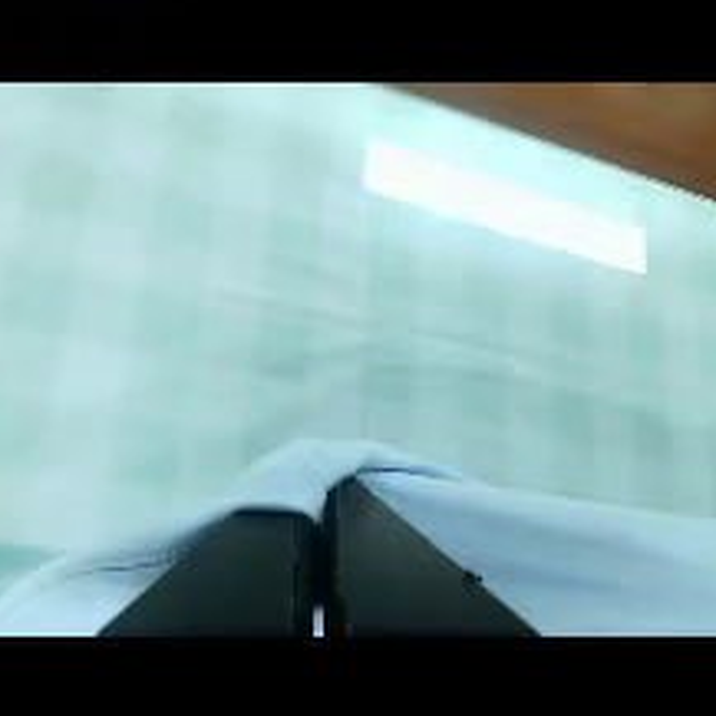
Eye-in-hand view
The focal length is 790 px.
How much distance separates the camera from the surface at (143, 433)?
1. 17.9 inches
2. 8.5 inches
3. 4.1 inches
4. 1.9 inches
1
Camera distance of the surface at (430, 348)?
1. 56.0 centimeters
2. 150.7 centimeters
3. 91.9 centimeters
1
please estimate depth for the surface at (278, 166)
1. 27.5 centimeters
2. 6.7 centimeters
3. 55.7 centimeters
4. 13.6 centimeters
3
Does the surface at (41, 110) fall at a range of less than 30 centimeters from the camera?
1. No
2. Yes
1
